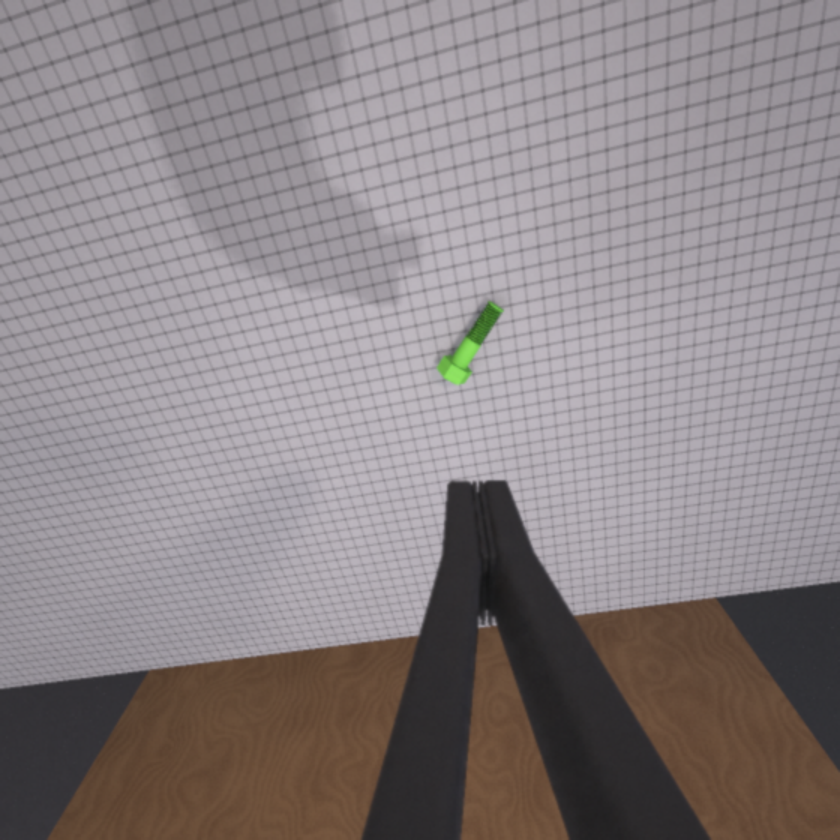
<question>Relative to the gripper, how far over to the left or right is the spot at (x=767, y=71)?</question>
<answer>About 15.3 cm right.</answer>
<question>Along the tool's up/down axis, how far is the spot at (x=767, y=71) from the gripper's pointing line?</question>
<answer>Around 13.1 cm up, I think.</answer>
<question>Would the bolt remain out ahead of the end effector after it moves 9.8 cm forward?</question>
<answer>Yes</answer>
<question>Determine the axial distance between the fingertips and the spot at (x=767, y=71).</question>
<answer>About 18.1 cm along the axis.</answer>
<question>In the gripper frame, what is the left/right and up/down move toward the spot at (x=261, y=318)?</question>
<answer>Slide 12.1 cm left and 0.6 cm up.</answer>
